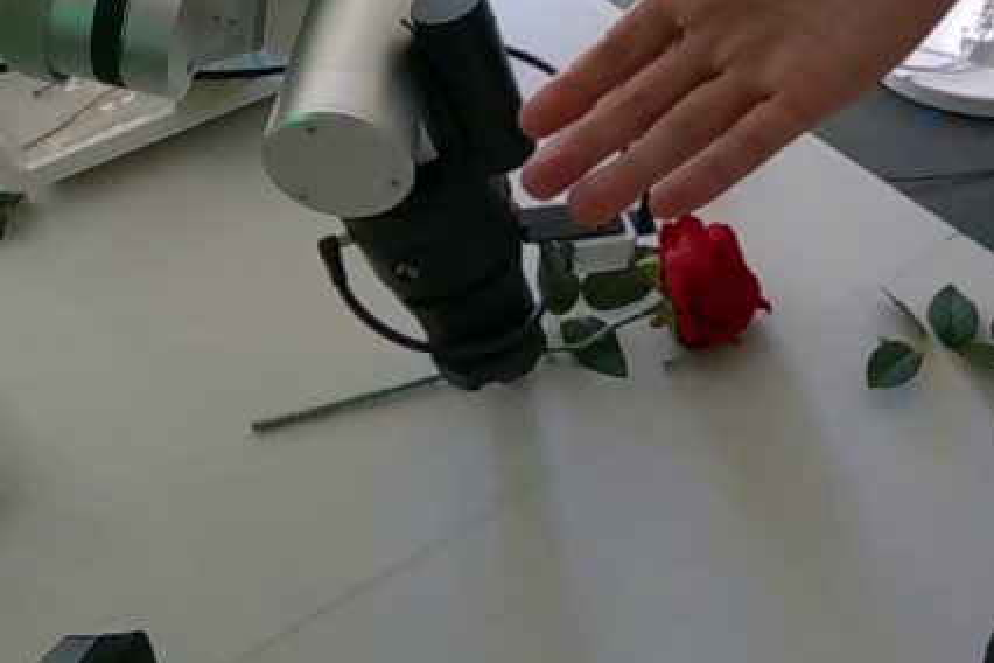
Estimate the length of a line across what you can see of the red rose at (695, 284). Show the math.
Real span ~ 5.4 cm
Endpoints: (665, 293), (748, 269)
Span in pixels = sqrt((748 - 665)**2 + (293 - 269)**2) = 86 px
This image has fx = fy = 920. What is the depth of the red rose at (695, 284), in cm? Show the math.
Distance from the camera = focal length * real span / span in pixels = 920 * 5.4 / 86 = 57.8 cm
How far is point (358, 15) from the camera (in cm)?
40.4
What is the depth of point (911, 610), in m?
0.464
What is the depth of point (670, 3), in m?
0.323
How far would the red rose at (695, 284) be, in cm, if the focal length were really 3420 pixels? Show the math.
Distance from the camera = focal length * real span / span in pixels = 3420 * 5.4 / 86 = 214.7 cm
